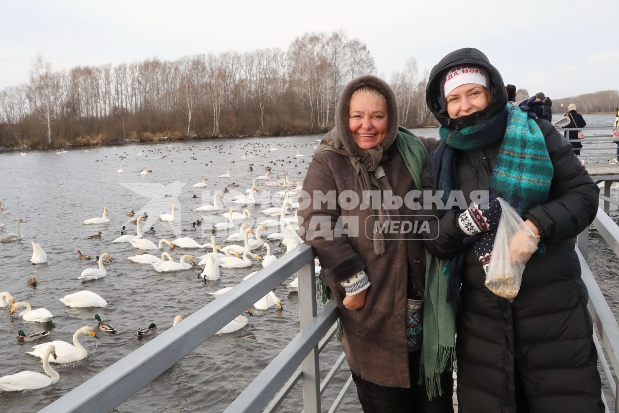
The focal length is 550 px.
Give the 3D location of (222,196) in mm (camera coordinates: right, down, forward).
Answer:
(-3396, -408, 21276)

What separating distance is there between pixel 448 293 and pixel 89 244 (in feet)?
47.0

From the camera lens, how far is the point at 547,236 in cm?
206

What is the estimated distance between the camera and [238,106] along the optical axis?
70448 mm

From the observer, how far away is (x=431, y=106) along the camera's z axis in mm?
2353

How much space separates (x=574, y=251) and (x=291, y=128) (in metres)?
61.0

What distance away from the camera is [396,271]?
2.36 meters

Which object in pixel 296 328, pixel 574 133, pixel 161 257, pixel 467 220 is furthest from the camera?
pixel 574 133

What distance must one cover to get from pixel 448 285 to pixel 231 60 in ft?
262

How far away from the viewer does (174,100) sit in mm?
73534

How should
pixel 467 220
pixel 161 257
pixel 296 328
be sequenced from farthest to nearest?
1. pixel 161 257
2. pixel 296 328
3. pixel 467 220

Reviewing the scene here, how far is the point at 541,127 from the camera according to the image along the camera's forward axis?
2229mm

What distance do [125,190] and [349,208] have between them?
24965 millimetres

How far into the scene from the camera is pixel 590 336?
2117mm

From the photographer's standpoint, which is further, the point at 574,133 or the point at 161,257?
the point at 574,133

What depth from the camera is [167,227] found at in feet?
56.4

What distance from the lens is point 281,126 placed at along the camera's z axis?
62.7 metres

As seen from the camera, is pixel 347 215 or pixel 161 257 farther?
pixel 161 257

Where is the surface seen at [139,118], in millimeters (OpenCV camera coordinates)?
(-20871, -10772, 66822)

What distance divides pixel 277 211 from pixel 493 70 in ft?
50.2

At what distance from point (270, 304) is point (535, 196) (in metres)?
7.99

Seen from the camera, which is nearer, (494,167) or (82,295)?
(494,167)

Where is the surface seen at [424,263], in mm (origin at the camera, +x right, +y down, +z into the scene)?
(500, 247, 2385)
